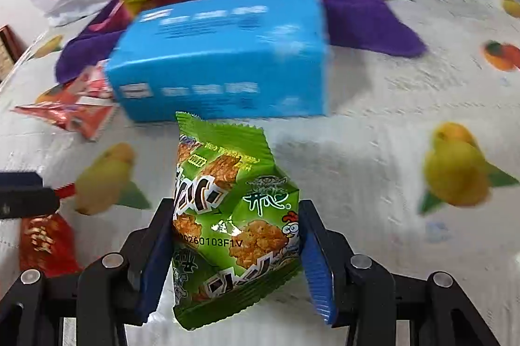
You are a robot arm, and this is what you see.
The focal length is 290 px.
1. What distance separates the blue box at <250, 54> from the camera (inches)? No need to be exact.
About 6 in.
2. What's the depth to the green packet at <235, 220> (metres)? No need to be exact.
About 0.09 m.
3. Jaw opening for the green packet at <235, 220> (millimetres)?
About 44 mm.
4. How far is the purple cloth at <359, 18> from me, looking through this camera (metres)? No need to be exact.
About 0.21 m.
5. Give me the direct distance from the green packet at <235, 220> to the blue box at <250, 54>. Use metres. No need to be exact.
About 0.10 m.
